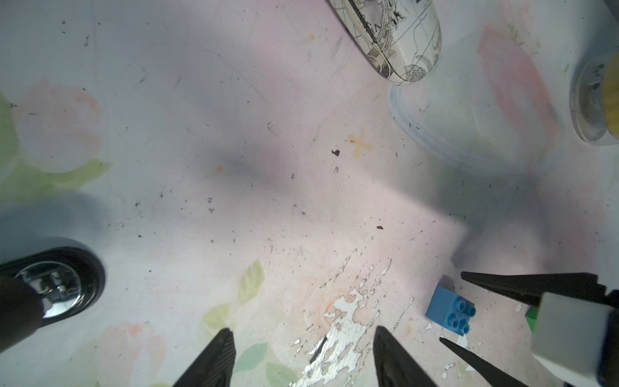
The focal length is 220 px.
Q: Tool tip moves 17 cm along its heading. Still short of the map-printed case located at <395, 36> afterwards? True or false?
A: false
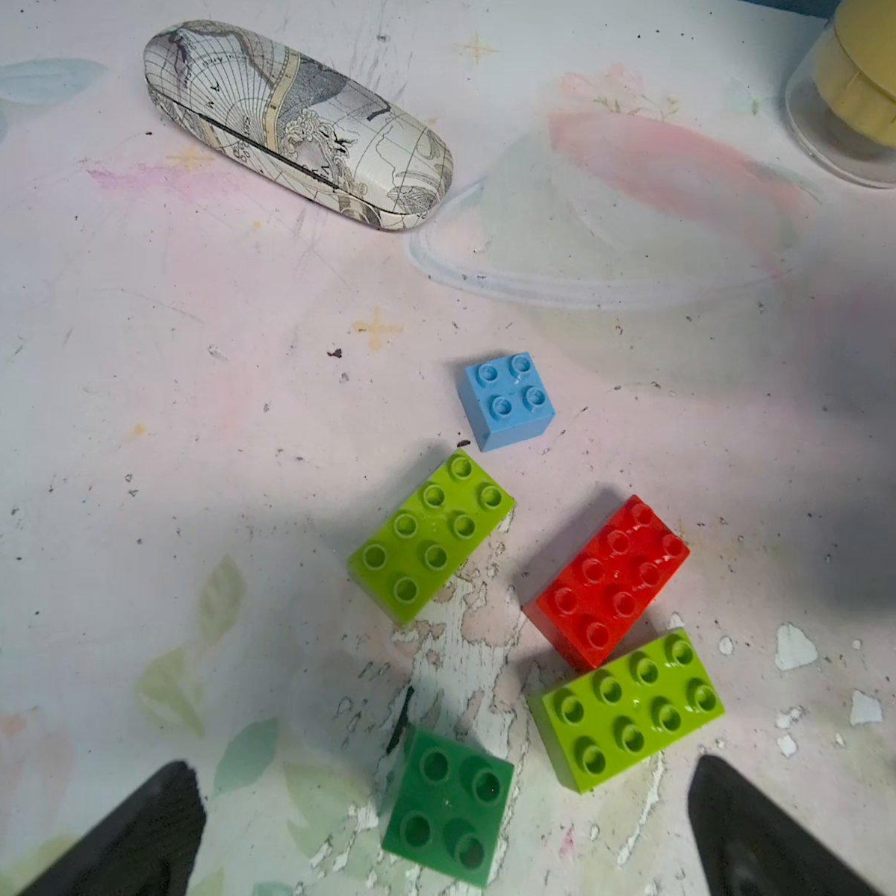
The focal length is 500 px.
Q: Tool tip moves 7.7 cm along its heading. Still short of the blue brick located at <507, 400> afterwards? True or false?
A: true
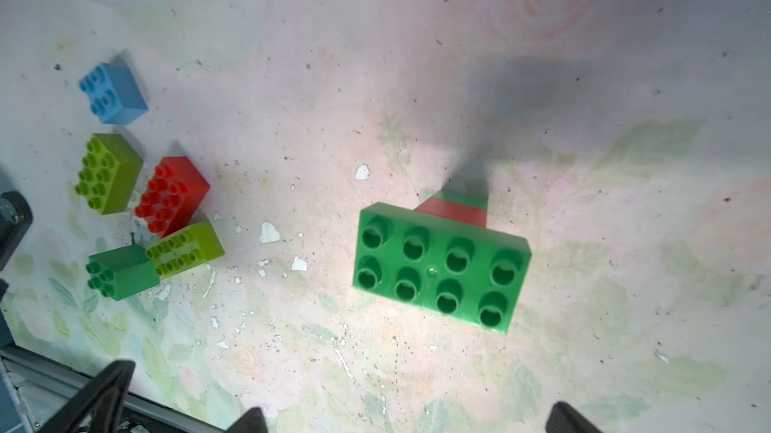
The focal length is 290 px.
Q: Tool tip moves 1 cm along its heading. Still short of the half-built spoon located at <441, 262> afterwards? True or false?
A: true
